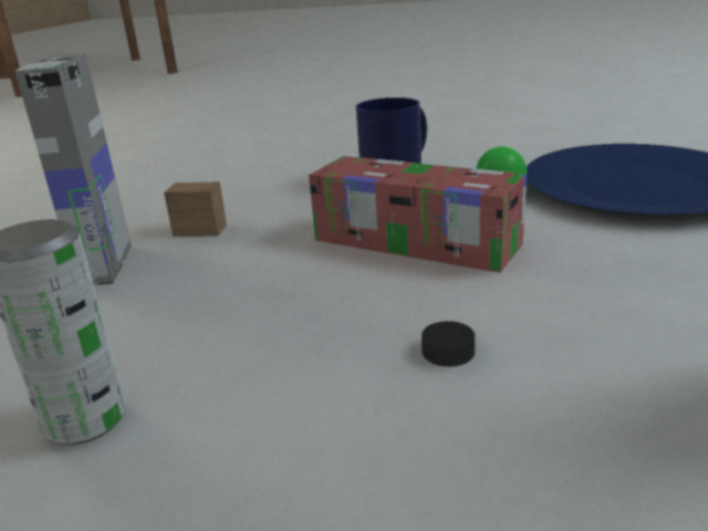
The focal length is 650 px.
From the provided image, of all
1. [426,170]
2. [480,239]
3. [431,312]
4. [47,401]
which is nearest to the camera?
[47,401]

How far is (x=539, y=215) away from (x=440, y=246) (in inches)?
6.10

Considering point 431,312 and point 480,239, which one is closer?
point 431,312

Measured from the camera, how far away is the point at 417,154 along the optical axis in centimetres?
78.4

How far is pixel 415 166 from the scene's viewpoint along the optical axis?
63.9cm

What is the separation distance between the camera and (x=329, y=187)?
24.94 inches

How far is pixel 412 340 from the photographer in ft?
1.607

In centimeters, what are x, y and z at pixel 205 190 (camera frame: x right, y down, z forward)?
(-15.6, -7.8, 68.1)

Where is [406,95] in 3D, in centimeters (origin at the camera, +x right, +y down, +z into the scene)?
(10.4, -33.7, 129.1)

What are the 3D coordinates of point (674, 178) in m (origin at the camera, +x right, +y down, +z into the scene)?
(0.370, -0.100, 0.753)

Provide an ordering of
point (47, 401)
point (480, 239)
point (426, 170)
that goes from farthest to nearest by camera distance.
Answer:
point (426, 170), point (480, 239), point (47, 401)

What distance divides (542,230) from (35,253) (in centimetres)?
47.3

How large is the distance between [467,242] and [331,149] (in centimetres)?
44.3

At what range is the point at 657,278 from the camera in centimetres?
55.0

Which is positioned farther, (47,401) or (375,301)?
(375,301)

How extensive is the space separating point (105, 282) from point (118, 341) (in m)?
0.113

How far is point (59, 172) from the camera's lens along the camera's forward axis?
56.2cm

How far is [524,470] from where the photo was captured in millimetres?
362

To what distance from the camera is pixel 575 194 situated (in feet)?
2.363

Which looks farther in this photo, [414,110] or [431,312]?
[414,110]

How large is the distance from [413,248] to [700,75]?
97.2cm

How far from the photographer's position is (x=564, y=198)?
0.686 metres

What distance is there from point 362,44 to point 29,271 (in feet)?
5.971
